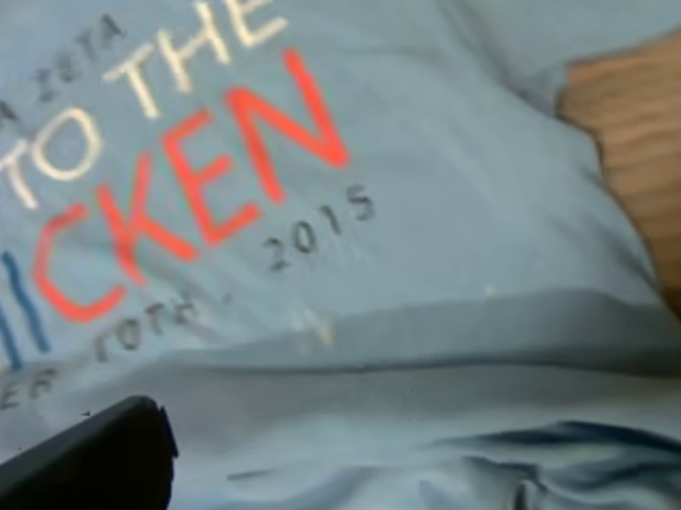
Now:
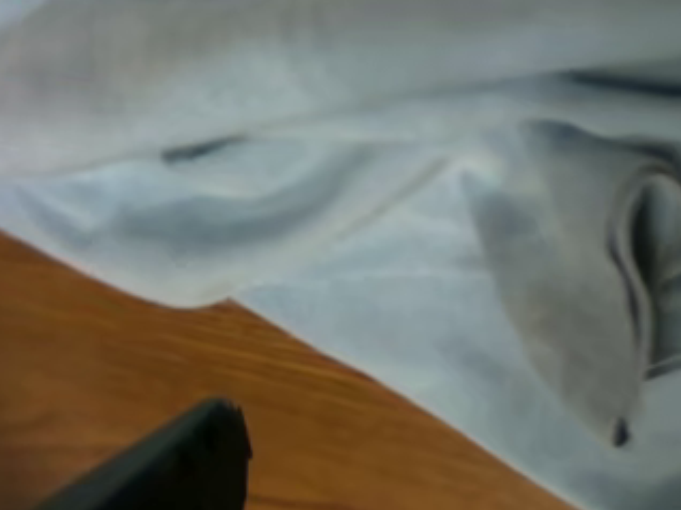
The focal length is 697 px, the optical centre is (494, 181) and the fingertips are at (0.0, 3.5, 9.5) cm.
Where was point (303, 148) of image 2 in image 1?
[320, 470]
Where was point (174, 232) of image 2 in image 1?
out of view
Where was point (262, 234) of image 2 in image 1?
out of view
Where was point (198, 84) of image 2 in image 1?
[288, 436]
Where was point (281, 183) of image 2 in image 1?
[298, 491]
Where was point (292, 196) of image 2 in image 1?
[308, 496]
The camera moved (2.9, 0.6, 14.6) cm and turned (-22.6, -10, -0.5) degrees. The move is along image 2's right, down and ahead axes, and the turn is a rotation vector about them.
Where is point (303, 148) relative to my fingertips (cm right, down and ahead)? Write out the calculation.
In image 1: (320, 470)
Lens distortion: small
Without the rotation = (320, 470) rotated by (22.6, 10, 0.5) degrees = (453, 175)
Disparity in x = 453 - 303 = 150 px
Pixels from centre = 453 - 494 = -41 px
Depth = (focal length × move right - pixels from centre × move ahead) / disparity = (697 × 2.9 - (-41) × 14.6) / 150 = (2021.3 - (-598.6)) / 150 = 2619.9 / 150 = 17.5 cm
Right of the camera = (x - centre x) × depth / focal length = (303 - 494) × 17.5 / 697 = -4.8 cm
Down from the camera = (y - centre y) × depth / focal length = (148 - 181) × 17.5 / 697 = -0.8 cm
Offset = (right, down, depth) - fingertips = (-4.8, -0.8, 17.5) - (0.0, 3.5, 9.5) = (-4.8, -4.3, 8.0) cm
Between the fingers? no
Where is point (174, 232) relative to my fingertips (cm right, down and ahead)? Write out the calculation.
In image 1: out of view, so can't triangulate
Depth ≈ 21.1 cm
Right of the camera = (x - centre x) × depth / focal length = (174 - 494) × 21.1 / 697 = -9.7 cm
Down from the camera = (y - centre y) × depth / focal length = (232 - 181) × 21.1 / 697 = 1.5 cm
Offset = (right, down, depth) - fingertips = (-9.7, 1.5, 21.1) - (0.0, 3.5, 9.5) = (-9.7, -2.0, 11.6) cm
Between the fingers? no
